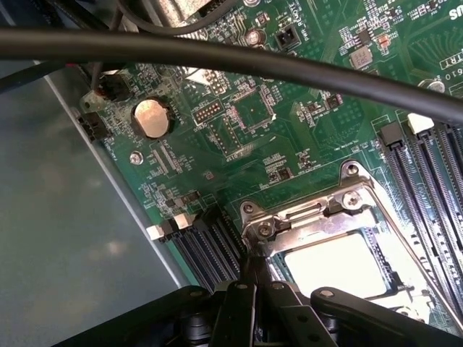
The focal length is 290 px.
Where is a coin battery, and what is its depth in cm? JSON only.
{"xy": [152, 117], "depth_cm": 14.7}
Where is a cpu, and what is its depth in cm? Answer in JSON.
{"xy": [333, 266], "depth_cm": 14.6}
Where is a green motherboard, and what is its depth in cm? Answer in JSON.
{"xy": [239, 138], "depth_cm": 14.4}
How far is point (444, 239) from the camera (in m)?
0.13
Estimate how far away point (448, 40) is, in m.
0.11
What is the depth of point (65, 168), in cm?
14.4
